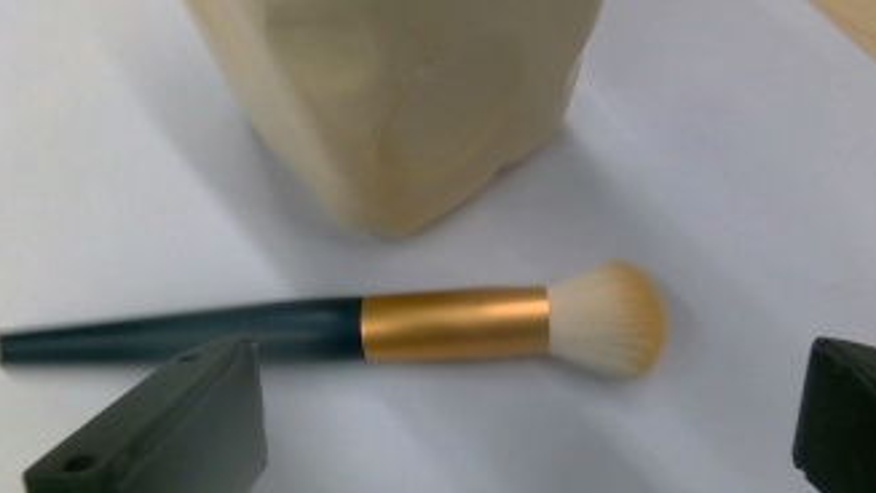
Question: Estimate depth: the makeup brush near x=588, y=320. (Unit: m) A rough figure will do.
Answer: 0.14 m.

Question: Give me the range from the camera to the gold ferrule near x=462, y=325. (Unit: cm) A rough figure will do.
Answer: 14 cm.

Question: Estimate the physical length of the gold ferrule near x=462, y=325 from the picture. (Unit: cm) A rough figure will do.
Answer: 4 cm.

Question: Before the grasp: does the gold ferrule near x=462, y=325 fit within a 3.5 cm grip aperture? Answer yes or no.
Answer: Yes.

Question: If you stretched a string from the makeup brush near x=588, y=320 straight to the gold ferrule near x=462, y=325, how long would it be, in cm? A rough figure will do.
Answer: 3 cm.

